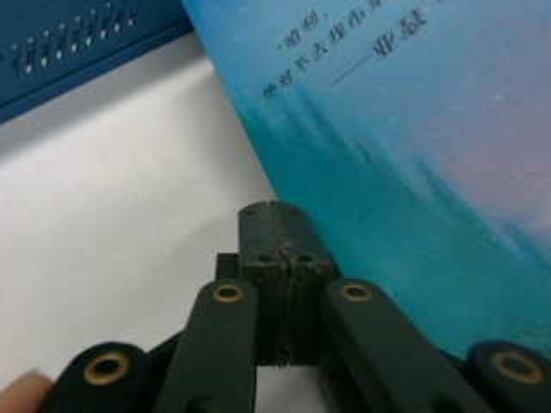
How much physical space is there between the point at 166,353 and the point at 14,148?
124mm

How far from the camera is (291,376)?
0.338ft

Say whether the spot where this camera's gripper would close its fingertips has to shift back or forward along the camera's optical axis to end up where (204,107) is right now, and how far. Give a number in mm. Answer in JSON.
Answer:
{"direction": "forward", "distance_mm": 35}

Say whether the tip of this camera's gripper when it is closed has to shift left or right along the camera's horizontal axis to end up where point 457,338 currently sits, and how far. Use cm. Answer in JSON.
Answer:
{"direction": "right", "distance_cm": 3.6}

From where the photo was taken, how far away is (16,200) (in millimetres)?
128

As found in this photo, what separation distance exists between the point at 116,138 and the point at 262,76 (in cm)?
6.6

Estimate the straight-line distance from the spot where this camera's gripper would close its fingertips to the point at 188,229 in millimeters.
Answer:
30

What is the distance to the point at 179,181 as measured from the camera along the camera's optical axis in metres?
0.132

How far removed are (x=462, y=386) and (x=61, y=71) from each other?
166mm

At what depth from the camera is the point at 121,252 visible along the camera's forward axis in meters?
0.120

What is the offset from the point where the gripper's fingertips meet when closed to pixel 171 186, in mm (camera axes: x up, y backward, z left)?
(15, -17, 36)

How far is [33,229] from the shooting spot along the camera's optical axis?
0.123m

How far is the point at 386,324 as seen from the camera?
6.2 cm

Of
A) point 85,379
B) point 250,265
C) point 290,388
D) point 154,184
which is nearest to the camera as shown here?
point 85,379

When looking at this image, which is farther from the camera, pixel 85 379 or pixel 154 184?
pixel 154 184

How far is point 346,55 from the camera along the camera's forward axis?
0.098m

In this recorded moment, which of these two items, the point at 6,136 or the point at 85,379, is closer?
the point at 85,379

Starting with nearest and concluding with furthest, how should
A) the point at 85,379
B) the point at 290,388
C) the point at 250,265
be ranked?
1. the point at 85,379
2. the point at 250,265
3. the point at 290,388

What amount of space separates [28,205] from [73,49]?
66 millimetres

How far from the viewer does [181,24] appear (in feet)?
0.535

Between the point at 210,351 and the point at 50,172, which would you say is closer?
the point at 210,351

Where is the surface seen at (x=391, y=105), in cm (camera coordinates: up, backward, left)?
(2.5, -9.4, -2.8)

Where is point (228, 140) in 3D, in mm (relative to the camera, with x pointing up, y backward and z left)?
(25, -141, 18)

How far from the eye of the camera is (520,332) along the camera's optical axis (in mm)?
74

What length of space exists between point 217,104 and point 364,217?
86mm

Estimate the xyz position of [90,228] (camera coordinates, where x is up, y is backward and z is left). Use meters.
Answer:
(-0.007, -0.123, 0.064)

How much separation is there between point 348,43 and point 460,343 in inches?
2.90
